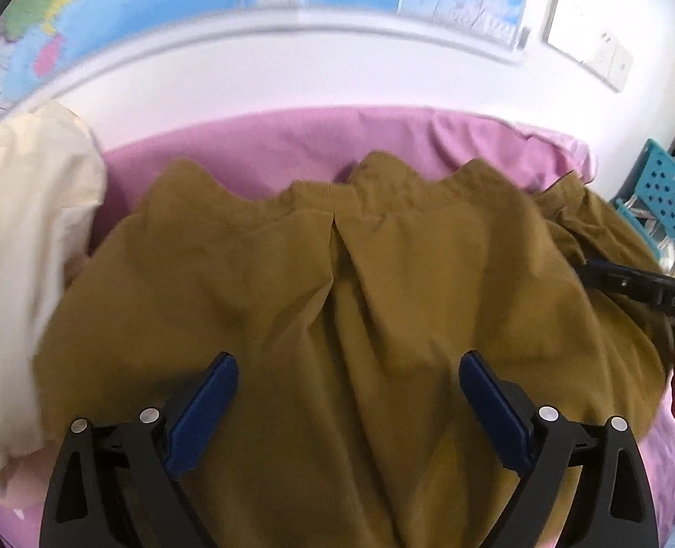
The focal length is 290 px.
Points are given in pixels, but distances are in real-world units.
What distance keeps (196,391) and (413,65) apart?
246 millimetres

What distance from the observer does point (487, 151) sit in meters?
0.240

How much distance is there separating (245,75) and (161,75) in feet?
0.200

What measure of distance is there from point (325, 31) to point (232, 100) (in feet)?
0.265

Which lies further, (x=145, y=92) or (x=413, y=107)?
(x=413, y=107)

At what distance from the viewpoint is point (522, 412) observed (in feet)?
0.217

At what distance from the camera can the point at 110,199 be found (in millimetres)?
170

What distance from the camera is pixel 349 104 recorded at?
0.196m

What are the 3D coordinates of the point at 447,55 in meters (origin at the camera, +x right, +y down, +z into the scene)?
(0.087, -0.178, 0.172)

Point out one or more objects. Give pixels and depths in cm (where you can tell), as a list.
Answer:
- cream cloth (25,254)
- olive-brown garment (348,310)
- blue perforated crate (662,193)
- pink sheet (301,137): 19.6 cm

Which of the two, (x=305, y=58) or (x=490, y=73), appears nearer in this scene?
(x=305, y=58)

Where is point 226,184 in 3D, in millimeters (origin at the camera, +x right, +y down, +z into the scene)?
(-82, -66, 197)

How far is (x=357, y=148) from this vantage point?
0.695 ft

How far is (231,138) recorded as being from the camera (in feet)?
0.595

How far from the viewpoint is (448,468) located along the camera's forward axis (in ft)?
0.301

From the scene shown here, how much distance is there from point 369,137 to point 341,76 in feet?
0.180

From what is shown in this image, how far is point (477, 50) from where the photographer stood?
169mm

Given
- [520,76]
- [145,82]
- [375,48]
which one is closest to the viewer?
[145,82]
